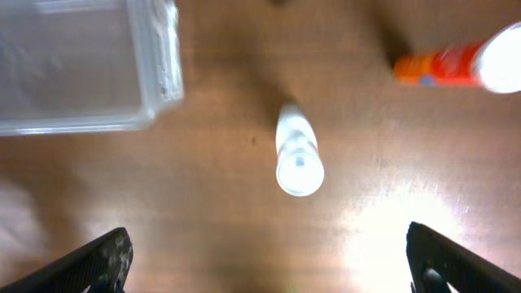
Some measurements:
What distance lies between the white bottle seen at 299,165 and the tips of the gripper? Approximately 8.2 cm.
